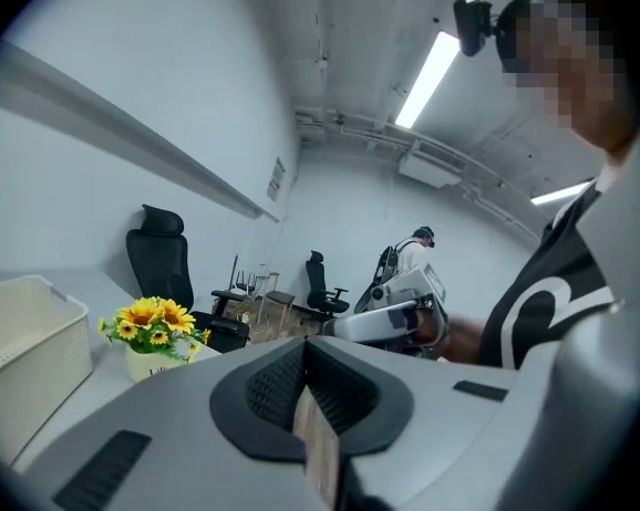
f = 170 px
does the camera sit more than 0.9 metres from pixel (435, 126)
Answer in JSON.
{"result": true}
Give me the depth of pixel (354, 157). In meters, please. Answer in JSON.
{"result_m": 2.68}
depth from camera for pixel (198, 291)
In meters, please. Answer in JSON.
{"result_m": 1.27}
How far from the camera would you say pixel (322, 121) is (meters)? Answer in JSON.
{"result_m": 2.01}
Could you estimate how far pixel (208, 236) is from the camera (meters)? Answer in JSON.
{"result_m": 1.26}
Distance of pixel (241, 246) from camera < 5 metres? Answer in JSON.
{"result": true}
